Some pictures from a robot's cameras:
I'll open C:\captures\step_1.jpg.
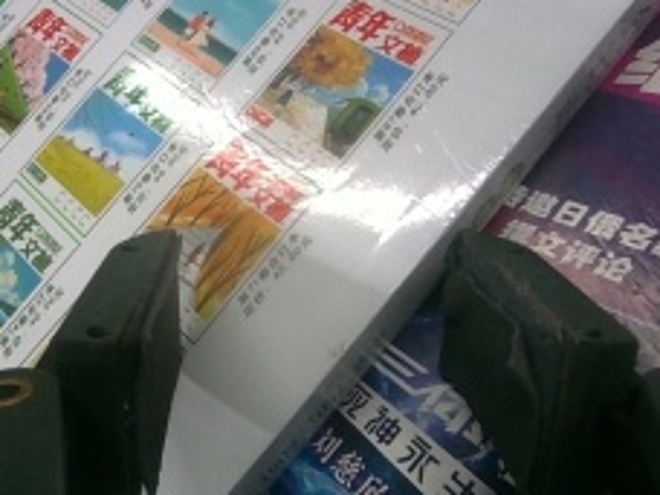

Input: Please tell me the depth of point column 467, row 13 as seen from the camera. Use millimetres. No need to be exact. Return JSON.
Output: {"result_mm": 121}
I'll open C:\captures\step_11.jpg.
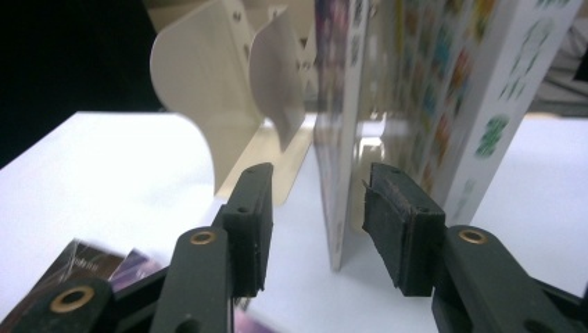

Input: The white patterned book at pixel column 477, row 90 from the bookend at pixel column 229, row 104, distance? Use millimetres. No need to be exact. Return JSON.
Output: {"result_mm": 283}
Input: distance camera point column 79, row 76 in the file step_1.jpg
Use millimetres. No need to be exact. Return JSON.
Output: {"result_mm": 140}
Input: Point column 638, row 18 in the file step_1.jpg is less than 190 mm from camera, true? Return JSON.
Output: {"result": true}
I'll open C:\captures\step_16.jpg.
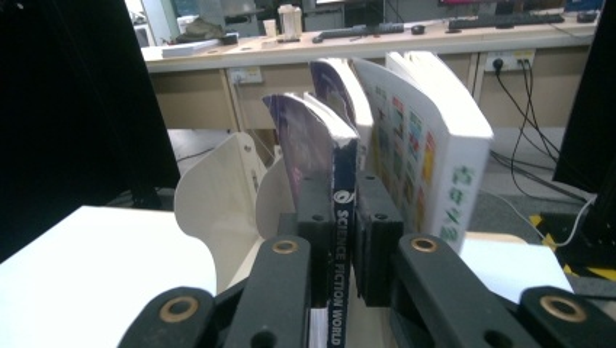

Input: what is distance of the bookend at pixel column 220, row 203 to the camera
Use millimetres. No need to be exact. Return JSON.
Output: {"result_mm": 382}
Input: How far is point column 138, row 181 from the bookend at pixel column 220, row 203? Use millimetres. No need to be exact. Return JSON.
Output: {"result_mm": 1443}
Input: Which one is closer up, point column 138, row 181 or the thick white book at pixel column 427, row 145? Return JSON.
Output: {"result": "thick white book at pixel column 427, row 145"}
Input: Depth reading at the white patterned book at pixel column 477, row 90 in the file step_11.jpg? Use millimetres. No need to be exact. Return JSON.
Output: {"result_mm": 121}
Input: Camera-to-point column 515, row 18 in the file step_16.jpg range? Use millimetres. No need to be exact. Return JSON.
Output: {"result_mm": 1445}
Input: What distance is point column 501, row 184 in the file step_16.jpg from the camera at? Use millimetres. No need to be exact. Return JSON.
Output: {"result_mm": 1597}
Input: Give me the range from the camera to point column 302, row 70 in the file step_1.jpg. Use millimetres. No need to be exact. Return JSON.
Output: {"result_mm": 126}
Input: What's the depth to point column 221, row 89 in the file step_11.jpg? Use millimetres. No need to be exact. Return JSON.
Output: {"result_mm": 338}
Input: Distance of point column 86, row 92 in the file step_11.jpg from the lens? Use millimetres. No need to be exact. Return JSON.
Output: {"result_mm": 1409}
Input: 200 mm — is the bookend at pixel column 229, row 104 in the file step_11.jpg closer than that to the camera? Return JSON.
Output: {"result": false}
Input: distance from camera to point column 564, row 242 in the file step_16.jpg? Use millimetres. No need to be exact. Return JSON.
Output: {"result_mm": 1207}
